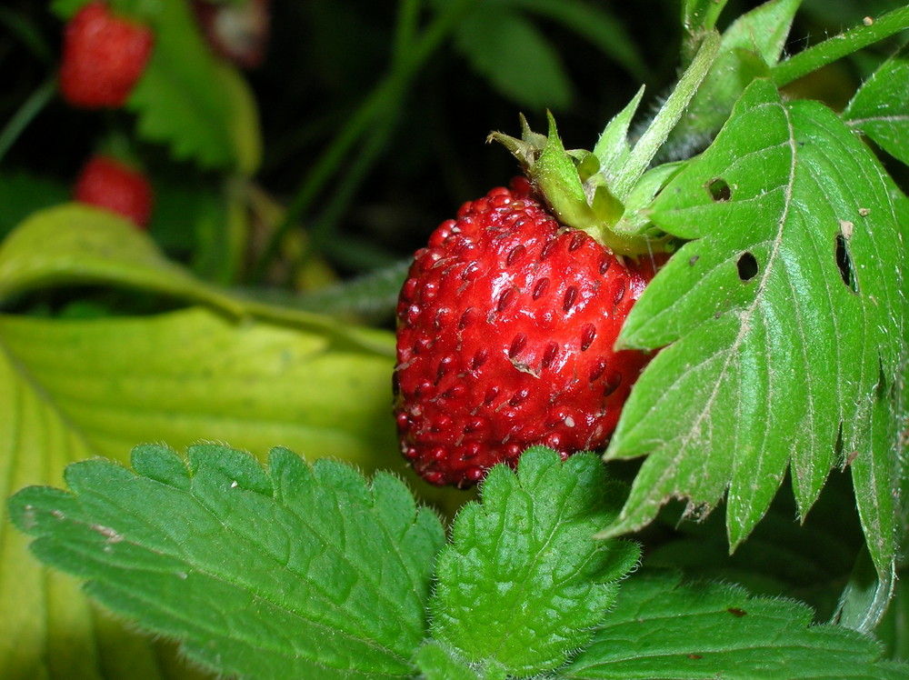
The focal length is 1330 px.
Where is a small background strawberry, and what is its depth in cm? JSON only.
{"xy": [115, 188], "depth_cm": 13.7}
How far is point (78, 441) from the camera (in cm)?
10.4
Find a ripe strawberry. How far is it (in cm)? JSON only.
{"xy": [512, 338], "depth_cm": 7.2}
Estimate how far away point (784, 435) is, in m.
0.066
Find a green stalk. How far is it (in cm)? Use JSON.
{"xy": [665, 118], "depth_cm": 7.1}
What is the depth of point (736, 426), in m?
0.066
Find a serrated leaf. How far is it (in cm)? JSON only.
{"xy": [514, 57], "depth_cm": 15.1}
